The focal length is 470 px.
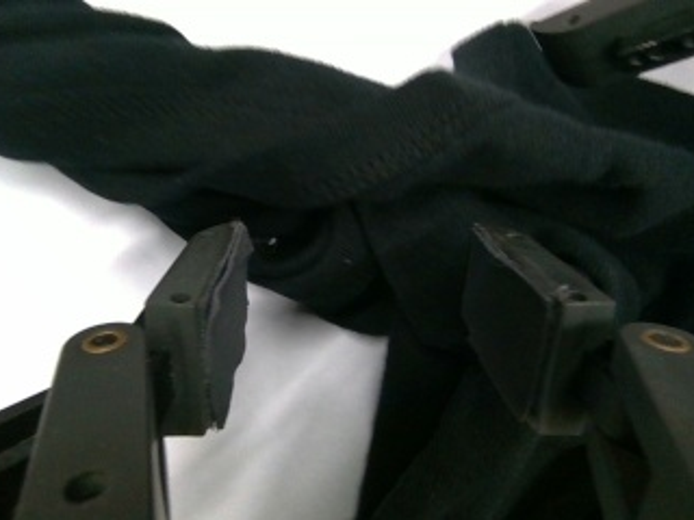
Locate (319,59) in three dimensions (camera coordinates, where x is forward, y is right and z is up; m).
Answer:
(0.148, -0.009, 0.063)

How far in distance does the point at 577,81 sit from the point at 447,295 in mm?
62

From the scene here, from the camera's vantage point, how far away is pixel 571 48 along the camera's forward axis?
0.347 ft

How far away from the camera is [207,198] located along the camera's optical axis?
0.11 meters

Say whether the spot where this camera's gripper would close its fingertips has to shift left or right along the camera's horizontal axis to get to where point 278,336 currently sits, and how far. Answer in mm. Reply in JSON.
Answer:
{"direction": "left", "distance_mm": 23}

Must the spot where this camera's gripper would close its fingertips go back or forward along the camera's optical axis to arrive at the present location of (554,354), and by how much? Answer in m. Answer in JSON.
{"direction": "back", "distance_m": 0.035}

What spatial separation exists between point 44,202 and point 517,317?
11.8 cm

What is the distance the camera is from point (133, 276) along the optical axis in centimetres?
11.1

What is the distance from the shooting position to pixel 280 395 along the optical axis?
12.8 centimetres

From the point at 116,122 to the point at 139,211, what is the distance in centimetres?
2.2

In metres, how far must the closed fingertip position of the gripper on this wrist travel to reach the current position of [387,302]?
0.01

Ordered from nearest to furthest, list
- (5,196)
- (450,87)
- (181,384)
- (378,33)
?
(181,384), (450,87), (5,196), (378,33)

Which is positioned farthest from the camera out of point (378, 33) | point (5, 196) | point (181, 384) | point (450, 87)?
point (378, 33)

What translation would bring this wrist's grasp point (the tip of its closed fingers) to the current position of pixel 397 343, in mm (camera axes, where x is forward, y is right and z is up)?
(11, 8, -20)

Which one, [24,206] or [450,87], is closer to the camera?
[450,87]

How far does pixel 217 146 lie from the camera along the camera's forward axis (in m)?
0.10

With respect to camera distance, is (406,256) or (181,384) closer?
(181,384)

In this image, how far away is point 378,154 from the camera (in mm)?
99

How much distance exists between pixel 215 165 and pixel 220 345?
40 millimetres

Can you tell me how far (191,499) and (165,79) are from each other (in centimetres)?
10.1

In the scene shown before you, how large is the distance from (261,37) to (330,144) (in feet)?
0.22

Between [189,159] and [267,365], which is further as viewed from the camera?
[267,365]

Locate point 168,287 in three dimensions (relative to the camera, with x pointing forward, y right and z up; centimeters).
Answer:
(7.6, -3.0, -0.4)

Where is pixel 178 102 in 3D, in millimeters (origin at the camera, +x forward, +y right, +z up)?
(98, -35, 33)

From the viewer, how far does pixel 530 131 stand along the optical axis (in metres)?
0.10

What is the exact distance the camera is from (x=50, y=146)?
9.6 cm

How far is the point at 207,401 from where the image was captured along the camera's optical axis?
0.246ft
